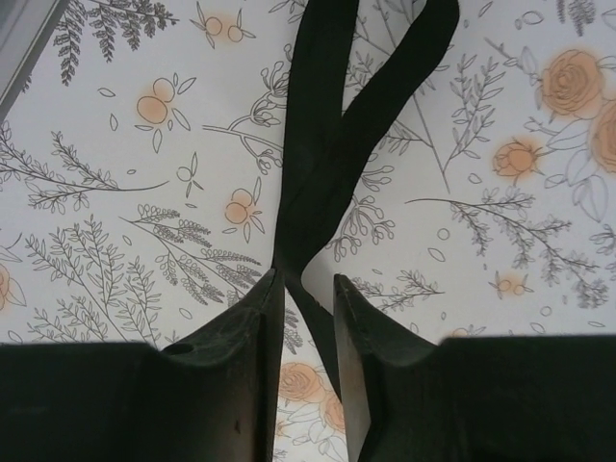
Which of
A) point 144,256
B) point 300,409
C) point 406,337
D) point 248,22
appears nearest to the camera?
point 406,337

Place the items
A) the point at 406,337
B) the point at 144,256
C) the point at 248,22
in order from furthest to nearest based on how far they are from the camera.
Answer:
1. the point at 144,256
2. the point at 248,22
3. the point at 406,337

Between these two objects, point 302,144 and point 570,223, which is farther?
point 570,223

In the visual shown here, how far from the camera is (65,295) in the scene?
0.19 meters

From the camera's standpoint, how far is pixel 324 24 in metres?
0.15

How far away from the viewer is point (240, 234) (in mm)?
184

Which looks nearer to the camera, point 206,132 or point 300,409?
point 206,132

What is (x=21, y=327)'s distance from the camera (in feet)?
0.64

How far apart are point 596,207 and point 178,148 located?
206 millimetres

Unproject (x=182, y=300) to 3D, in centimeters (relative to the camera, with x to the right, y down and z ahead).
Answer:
(-6.3, 3.6, 19.4)

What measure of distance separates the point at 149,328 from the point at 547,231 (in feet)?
0.70

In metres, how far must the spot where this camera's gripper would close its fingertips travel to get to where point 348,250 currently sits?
0.05

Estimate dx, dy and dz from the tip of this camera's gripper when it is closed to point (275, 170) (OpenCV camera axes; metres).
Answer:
(-0.014, -0.047, 0.025)

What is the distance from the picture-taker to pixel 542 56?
0.16m

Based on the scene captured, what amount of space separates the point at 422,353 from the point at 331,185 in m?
0.12

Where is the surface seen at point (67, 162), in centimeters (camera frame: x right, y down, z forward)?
(-10.7, -3.1, 16.8)

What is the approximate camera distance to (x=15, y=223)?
17.6 centimetres

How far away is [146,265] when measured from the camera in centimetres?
18.6

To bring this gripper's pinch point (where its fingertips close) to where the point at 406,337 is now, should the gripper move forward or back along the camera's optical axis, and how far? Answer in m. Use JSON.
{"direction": "back", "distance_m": 0.067}

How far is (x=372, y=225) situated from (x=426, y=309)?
5.8 cm

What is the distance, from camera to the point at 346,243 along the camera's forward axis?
0.617 feet

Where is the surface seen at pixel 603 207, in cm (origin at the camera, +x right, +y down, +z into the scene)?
(15.1, -1.2, 18.8)

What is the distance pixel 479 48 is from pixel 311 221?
0.347ft

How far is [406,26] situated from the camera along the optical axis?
0.515 ft

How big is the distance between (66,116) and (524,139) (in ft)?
0.68

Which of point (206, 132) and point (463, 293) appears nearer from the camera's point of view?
point (206, 132)

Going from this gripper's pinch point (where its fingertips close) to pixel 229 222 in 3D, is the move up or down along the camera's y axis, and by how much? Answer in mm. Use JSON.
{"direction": "up", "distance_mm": 23}
